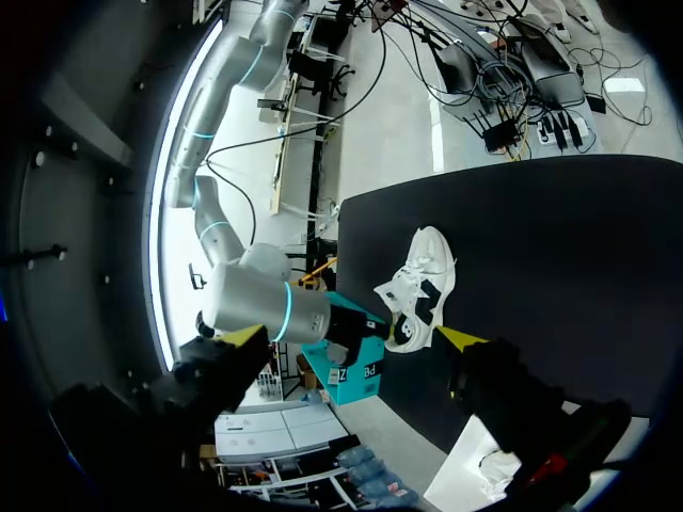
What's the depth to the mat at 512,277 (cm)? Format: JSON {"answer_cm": 31.6}
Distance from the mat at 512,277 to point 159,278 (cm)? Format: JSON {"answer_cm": 366.8}
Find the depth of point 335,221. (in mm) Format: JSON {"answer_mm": 2859}
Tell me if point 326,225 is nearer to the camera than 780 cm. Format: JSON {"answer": true}
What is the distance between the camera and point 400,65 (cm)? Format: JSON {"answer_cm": 162.3}
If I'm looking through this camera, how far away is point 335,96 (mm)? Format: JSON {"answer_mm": 2988}
